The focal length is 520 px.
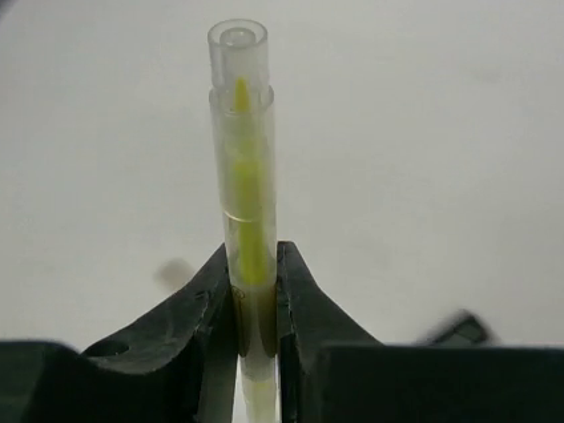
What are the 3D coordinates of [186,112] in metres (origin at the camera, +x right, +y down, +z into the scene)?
(-0.087, -0.091, 0.472)

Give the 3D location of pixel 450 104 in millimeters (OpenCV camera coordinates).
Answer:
(131, -84, 403)

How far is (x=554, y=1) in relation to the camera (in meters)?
0.41

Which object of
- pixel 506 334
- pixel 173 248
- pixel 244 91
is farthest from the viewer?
pixel 173 248

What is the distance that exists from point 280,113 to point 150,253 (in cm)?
15.8

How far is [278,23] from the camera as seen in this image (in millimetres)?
486

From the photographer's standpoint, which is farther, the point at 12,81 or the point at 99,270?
the point at 12,81

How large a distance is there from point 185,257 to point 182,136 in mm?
115

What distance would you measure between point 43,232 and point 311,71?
0.28 m

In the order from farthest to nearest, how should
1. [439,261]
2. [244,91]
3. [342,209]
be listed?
[342,209]
[439,261]
[244,91]

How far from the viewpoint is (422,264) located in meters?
0.36

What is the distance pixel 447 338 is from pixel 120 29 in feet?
1.45

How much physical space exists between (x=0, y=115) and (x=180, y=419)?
1.862ft

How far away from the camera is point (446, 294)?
34.8 cm

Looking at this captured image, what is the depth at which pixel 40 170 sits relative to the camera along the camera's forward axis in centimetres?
49.2

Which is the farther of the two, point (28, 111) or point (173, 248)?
point (28, 111)

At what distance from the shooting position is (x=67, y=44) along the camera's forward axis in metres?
0.56

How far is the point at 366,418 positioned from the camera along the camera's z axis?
0.03m

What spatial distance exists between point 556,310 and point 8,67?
0.58 meters

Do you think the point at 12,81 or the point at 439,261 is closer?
the point at 439,261

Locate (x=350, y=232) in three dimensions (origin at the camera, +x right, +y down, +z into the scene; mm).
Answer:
(50, 15, 384)

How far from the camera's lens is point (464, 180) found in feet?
1.23

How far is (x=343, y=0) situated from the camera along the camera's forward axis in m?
0.48
